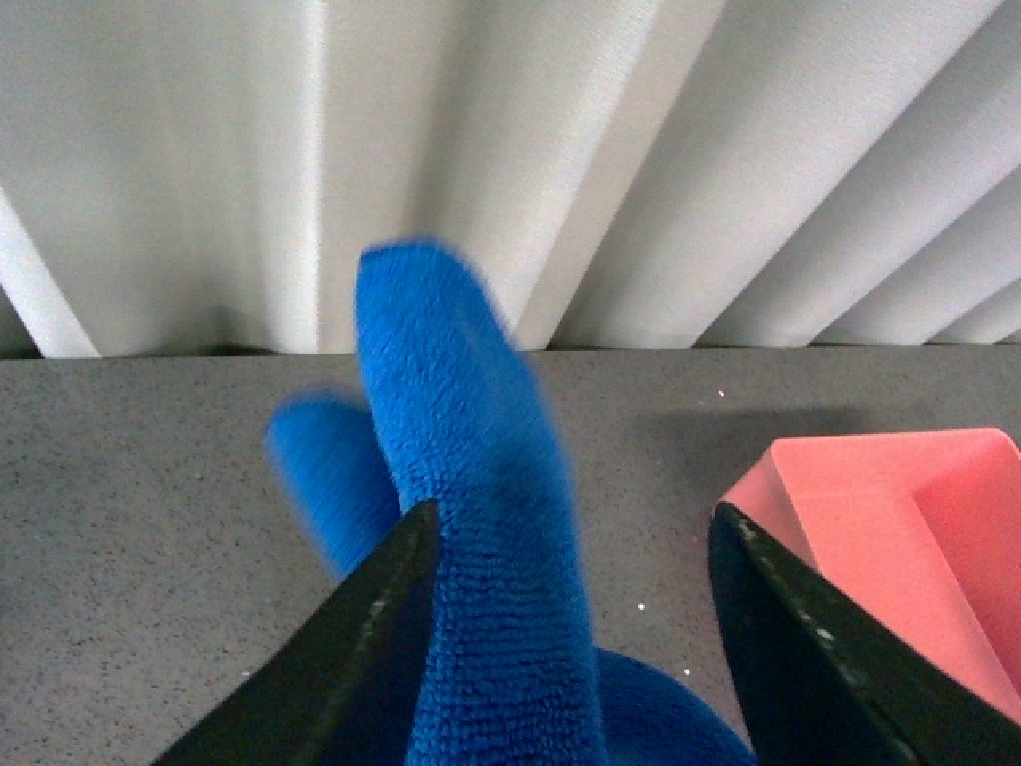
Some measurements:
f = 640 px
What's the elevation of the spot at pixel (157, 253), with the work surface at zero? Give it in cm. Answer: Approximately 9.2 centimeters
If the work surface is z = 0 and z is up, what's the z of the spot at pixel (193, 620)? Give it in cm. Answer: Approximately 0.0 centimeters
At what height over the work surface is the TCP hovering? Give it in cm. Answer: Approximately 34.2 centimeters
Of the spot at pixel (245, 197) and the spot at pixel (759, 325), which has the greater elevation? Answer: The spot at pixel (245, 197)
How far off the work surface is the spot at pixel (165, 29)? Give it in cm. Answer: Approximately 23.9 centimeters
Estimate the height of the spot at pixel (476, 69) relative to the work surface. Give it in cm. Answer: Approximately 24.0 centimeters
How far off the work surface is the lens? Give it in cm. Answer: Approximately 43.2 centimeters
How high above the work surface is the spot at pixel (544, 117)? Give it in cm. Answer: Approximately 23.3 centimeters
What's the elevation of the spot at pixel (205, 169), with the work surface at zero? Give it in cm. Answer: Approximately 15.0 centimeters
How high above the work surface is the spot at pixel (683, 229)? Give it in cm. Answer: Approximately 14.6 centimeters
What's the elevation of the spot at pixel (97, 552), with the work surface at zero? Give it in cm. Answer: Approximately 0.0 centimeters
